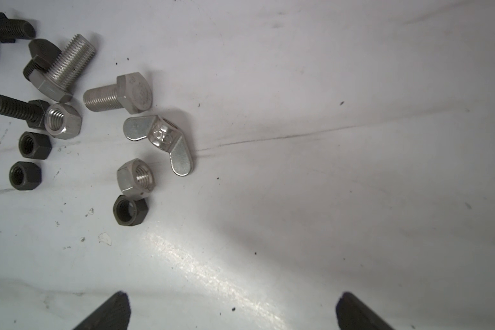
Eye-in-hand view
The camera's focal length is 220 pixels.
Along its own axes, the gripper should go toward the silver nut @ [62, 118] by 0.14 meters left and 0.05 meters up.
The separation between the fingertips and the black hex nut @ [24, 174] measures 0.20 meters.
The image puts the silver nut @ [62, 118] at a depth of 0.18 meters.
